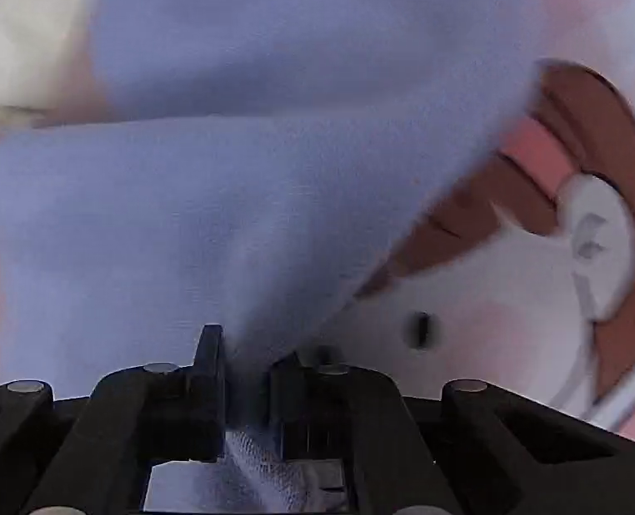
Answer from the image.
Ranking the point at (624, 108) and the point at (356, 415) by distance from the camera, which comes out farther?
Answer:
the point at (624, 108)
How far does the point at (407, 335) lie from the point of view of this shot?
Answer:
0.178 meters
If you measured from the camera, would the point at (403, 262) or the point at (622, 316) be closer?
Answer:
the point at (622, 316)
